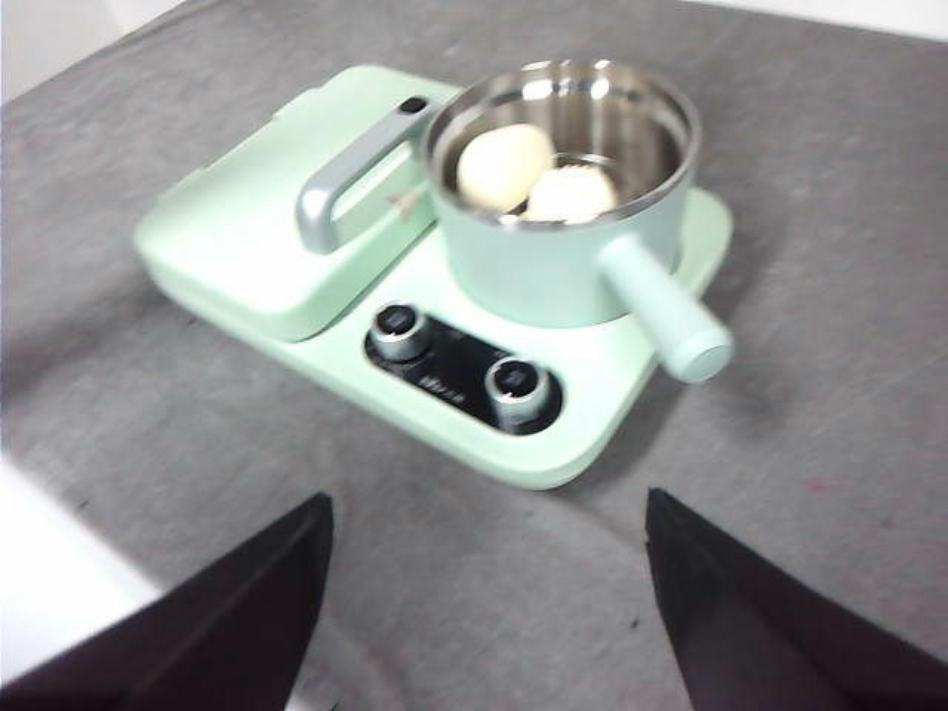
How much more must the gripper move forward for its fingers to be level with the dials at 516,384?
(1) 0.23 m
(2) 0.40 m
1
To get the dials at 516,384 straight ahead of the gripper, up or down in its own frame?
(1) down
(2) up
1
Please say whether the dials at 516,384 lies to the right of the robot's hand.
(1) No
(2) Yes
2
